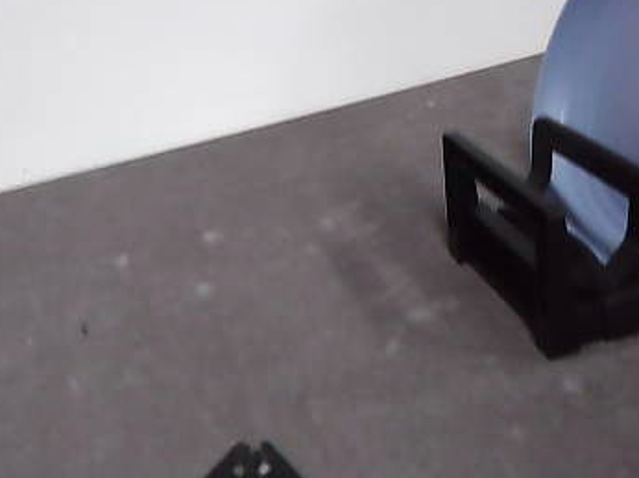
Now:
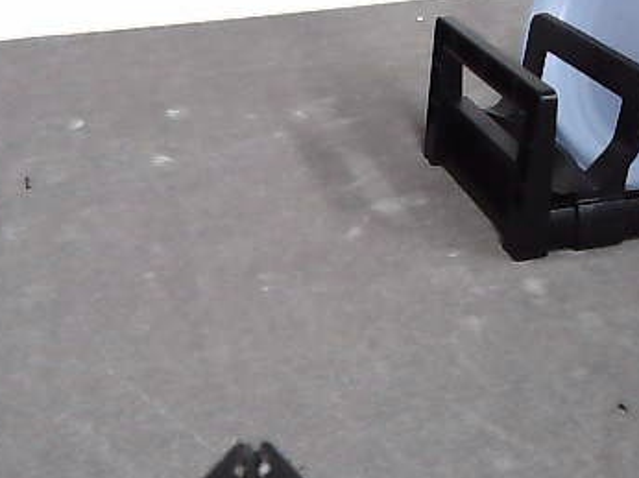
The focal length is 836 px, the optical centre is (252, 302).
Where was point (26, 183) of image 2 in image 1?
[83, 330]
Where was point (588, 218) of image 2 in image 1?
[614, 311]
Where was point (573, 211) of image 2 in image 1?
[598, 306]
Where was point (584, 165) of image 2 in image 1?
[603, 257]
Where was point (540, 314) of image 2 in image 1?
[579, 415]
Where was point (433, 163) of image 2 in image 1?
[459, 262]
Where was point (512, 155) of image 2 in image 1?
[531, 263]
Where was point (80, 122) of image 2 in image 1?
[125, 259]
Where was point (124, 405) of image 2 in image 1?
out of view
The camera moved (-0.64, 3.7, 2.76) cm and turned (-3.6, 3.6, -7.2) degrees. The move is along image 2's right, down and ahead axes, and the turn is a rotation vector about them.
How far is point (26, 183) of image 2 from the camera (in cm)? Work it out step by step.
In image 1: (83, 330)
Lens distortion: small
With the camera's turn undone = (83, 330) rotated by (3.6, -3.6, 7.2) degrees = (29, 253)
Parallax in y = 253 − 183 = 70 px
Pixels from centre = 253 − 302 = -49 px
Depth = (focal length × move down − pixels from centre × move ahead) / parallax = (836 × 3.7 − (-49) × 2.76) / 70 = (3093.2 − (-135.24)) / 70 = 3228.44 / 70 = 46.1 cm
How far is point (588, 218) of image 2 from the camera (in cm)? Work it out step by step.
In image 1: (614, 311)
Lens distortion: small
With the camera's turn undone = (614, 311) rotated by (3.6, -3.6, 7.2) degrees = (553, 300)
Parallax in y = 300 − 218 = 82 px
Pixels from centre = 300 − 302 = -2 px
Depth = (focal length × move down − pixels from centre × move ahead) / parallax = (836 × 3.7 − (-2) × 2.76) / 82 = (3093.2 − (-5.52)) / 82 = 3098.72 / 82 = 37.8 cm
